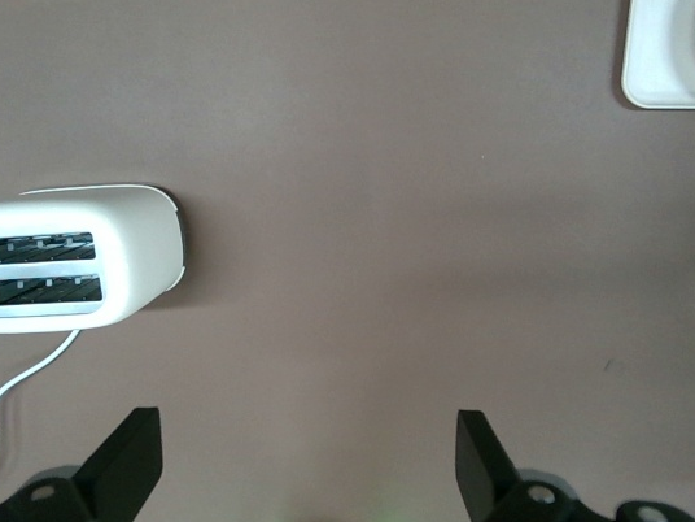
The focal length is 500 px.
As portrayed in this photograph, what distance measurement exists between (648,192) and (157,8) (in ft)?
2.041

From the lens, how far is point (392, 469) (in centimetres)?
69.4

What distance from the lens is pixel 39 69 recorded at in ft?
1.925

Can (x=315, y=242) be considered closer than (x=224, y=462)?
Yes

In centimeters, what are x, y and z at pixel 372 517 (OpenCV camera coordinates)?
(3.5, 36.0, 71.1)

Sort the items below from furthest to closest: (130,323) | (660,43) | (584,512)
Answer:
(130,323) → (660,43) → (584,512)

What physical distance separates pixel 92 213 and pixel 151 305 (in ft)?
0.689

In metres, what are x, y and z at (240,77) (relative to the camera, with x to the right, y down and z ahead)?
(-0.127, -0.217, 0.585)

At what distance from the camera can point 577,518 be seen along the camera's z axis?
0.103 metres

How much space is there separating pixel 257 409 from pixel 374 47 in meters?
0.483

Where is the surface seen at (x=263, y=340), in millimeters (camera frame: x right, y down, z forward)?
(-109, 104, 657)

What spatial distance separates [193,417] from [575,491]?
1.744ft

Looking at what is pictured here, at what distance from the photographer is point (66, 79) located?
1.932ft

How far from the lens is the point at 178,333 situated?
0.657 meters

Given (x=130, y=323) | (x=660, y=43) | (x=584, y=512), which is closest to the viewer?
(x=584, y=512)

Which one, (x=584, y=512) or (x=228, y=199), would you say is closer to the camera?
(x=584, y=512)

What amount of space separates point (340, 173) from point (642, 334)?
0.436 meters

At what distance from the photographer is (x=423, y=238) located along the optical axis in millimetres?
623

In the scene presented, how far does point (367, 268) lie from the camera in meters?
0.633

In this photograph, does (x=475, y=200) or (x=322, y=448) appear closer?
(x=475, y=200)

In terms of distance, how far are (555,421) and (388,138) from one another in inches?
17.02

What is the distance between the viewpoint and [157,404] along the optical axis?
2.231 ft

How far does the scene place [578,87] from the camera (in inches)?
22.88
